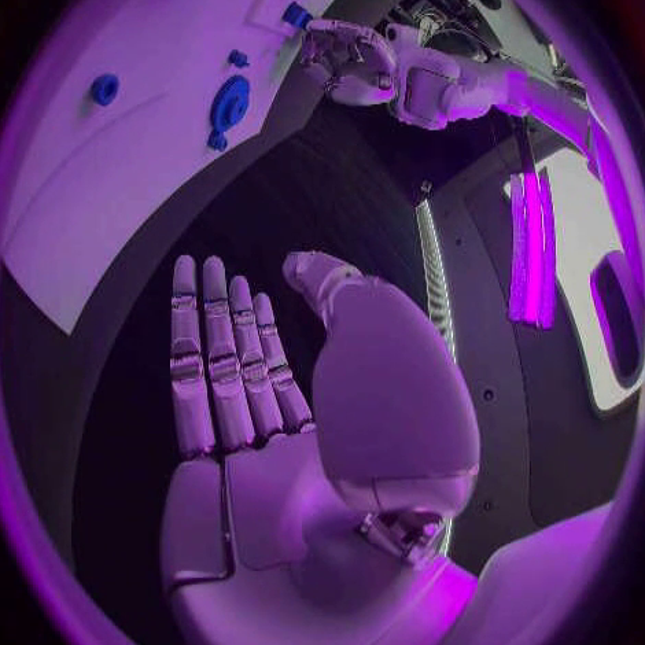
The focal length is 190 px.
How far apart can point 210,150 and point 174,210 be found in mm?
89

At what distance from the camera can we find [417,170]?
237.2cm

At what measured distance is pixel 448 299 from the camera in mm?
1796

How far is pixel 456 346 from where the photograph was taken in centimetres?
153.1

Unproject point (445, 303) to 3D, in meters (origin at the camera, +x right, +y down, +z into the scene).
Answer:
(1.386, -0.167, 1.811)

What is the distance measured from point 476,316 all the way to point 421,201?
6.763 ft

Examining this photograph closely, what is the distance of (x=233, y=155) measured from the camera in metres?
0.278

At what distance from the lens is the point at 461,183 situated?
1.981 metres

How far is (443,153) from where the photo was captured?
2.024 m

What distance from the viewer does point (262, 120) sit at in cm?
26.3

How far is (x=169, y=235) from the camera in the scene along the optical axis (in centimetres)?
21.7

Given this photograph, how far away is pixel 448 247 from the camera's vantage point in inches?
78.30

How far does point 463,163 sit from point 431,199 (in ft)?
2.442

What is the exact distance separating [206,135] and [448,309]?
7.250 feet

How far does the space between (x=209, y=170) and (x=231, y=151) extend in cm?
6.0

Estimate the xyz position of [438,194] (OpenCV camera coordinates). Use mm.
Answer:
(1897, -1676, 2389)

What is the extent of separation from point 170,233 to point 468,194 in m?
3.061

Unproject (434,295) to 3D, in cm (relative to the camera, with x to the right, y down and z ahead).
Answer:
(135.6, -26.0, 199.2)
